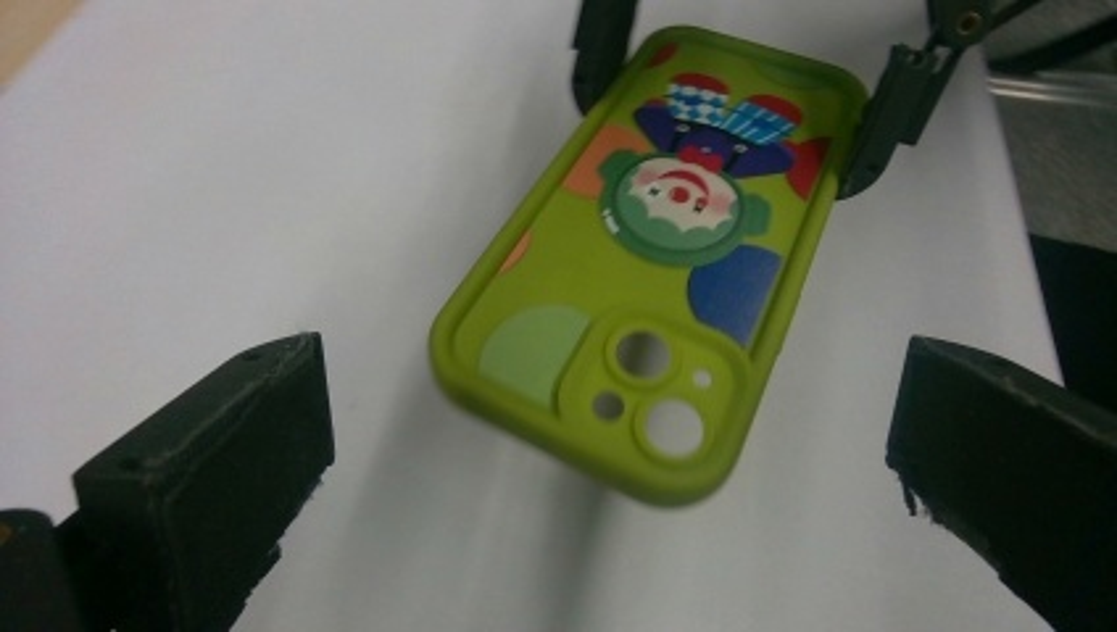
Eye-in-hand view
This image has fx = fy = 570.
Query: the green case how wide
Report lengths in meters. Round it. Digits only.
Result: 0.07
